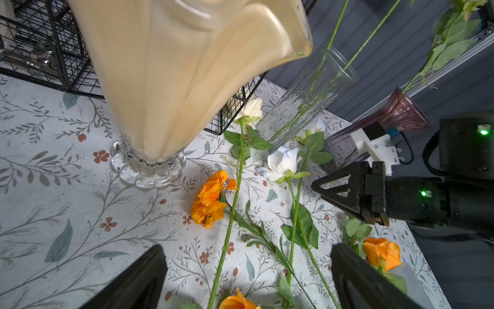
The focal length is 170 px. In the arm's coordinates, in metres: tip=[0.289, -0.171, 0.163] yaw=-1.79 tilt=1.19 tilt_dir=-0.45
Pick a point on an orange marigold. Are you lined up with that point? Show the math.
Orange marigold: pixel (211, 198)
Spot straight below the gripper: (181, 275)
Offset right in the image ≈ 0.011 m
Offset up in the image ≈ 0.077 m
Image right, in the arm's axes = (cos(yaw), sin(yaw)) = (cos(-1.79), sin(-1.79)) = (-0.217, -0.976)
Image up, in the arm's axes = (-sin(yaw), cos(yaw)) = (0.976, -0.217)
Move = offset right · image right + offset up · image up = 0.011 · (-0.217, -0.976) + 0.077 · (0.976, -0.217) = (0.073, -0.027) m
New position = tip + move = (0.289, -0.171) + (0.073, -0.027) = (0.362, -0.198) m
Distance to move = √(0.073² + (-0.027)²) = 0.078 m
Lined up (within 0.02 m)? 0.078 ≥ 0.02, so no
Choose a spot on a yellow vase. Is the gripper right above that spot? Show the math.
Yellow vase: pixel (173, 80)
Spot straight below the gripper: (181, 275)
Offset right in the image ≈ -0.061 m
Offset up in the image ≈ 0.068 m
Image right, in the arm's axes = (cos(yaw), sin(yaw)) = (cos(-1.79), sin(-1.79)) = (-0.217, -0.976)
Image up, in the arm's axes = (-sin(yaw), cos(yaw)) = (0.976, -0.217)
Move = offset right · image right + offset up · image up = -0.061 · (-0.217, -0.976) + 0.068 · (0.976, -0.217) = (0.080, 0.045) m
New position = tip + move = (0.289, -0.171) + (0.080, 0.045) = (0.369, -0.126) m
Distance to move = √(0.080² + 0.045²) = 0.092 m
Lined up (within 0.02 m)? 0.092 ≥ 0.02, so no
